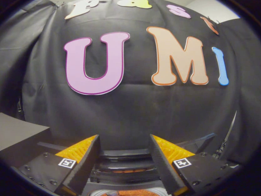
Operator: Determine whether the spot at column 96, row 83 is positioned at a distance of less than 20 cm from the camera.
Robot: No.
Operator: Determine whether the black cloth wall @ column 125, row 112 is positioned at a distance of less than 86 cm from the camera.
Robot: Yes.
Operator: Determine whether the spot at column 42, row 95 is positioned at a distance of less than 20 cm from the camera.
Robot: No.
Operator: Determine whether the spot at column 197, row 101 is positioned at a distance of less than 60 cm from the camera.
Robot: Yes.
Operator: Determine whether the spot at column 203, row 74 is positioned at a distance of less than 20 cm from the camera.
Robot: No.
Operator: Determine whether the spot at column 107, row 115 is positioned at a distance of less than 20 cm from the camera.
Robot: No.
